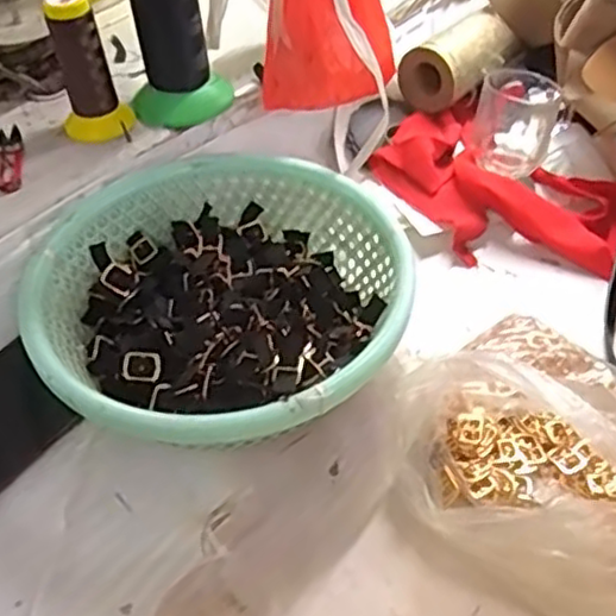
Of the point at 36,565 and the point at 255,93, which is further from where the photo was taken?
the point at 255,93

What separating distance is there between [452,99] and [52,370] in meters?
0.466

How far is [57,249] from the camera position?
0.582 meters

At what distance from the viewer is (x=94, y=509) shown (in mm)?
526

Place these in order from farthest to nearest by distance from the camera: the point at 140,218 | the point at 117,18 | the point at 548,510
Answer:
the point at 117,18, the point at 140,218, the point at 548,510

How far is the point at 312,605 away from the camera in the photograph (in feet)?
1.533

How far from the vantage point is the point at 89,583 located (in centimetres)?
49.4

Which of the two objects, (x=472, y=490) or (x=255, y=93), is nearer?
(x=472, y=490)

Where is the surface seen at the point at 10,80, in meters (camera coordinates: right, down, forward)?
(-0.296, -0.227, 0.772)

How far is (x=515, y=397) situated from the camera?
533 mm

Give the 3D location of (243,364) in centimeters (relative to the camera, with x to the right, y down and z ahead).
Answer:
(-4.2, 3.7, 51.4)

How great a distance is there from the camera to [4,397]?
0.622 m

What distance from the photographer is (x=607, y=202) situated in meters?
0.674

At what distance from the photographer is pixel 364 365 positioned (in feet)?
1.571

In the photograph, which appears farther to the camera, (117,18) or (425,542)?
(117,18)

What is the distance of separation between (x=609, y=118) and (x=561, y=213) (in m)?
0.093

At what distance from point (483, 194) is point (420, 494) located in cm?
29.0

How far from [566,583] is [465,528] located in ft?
0.215

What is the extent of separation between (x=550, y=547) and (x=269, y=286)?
0.258 metres

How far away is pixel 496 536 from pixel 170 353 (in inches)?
9.52

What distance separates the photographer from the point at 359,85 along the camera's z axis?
664 millimetres

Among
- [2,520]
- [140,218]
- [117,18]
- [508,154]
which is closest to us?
[2,520]

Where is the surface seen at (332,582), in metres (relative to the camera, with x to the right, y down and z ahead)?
(0.016, 0.167, 0.476)
